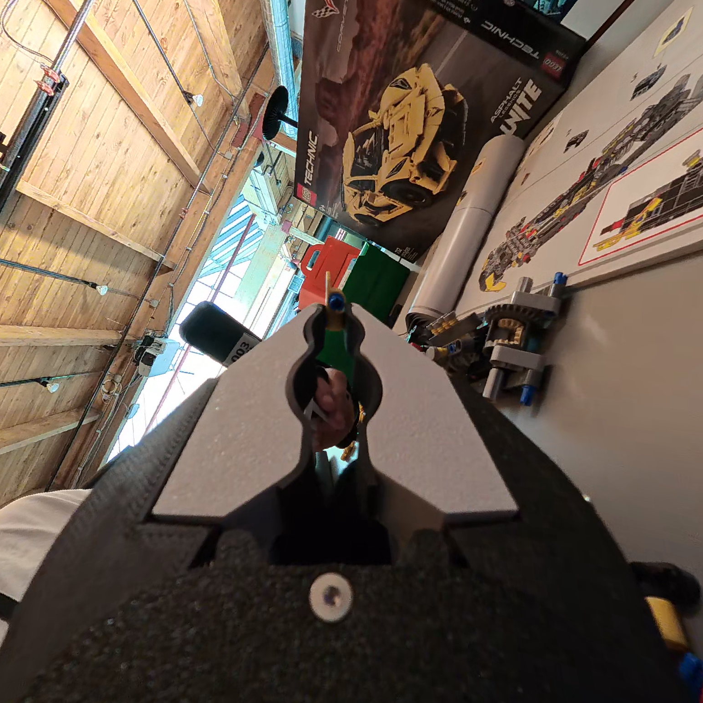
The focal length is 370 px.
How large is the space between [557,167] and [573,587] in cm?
28.5

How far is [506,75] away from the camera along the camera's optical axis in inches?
13.43

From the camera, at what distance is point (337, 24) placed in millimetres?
363

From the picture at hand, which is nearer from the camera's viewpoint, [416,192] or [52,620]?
[52,620]

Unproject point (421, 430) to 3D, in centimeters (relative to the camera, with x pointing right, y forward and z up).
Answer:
(1.5, 8.1, -1.7)

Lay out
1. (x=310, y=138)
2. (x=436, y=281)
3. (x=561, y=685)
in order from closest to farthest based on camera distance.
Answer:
(x=561, y=685), (x=436, y=281), (x=310, y=138)

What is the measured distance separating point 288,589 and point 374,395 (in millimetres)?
51

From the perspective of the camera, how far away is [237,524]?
0.209 ft

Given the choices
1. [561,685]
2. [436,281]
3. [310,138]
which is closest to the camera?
[561,685]

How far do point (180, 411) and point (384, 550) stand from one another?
173 millimetres

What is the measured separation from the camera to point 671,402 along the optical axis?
0.112 metres

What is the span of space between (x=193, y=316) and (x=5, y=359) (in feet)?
15.062

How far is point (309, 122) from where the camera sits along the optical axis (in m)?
0.494

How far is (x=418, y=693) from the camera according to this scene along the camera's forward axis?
0.140 ft

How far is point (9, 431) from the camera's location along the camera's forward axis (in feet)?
12.792

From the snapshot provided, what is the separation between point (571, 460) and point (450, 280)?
0.721ft

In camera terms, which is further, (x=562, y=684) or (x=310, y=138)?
(x=310, y=138)

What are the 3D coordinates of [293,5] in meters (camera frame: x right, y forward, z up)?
(-0.690, 4.278, 4.136)

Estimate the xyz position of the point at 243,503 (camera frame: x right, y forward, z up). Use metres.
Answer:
(-0.019, 0.065, -0.027)

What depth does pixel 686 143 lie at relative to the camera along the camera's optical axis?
153 millimetres

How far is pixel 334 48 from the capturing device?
38.7 centimetres
